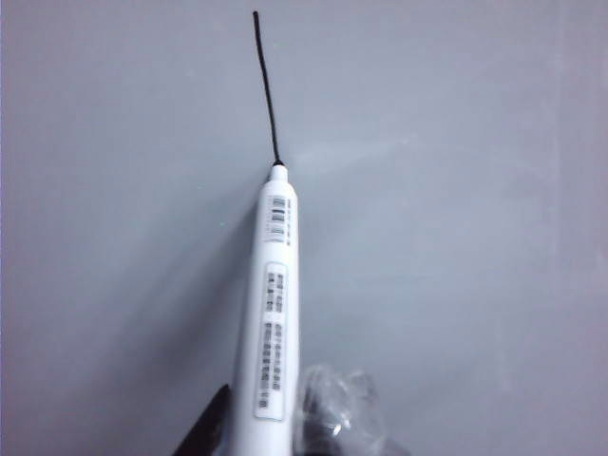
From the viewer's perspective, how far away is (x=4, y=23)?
153 millimetres

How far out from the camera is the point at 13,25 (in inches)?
6.02

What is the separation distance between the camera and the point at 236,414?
85 millimetres
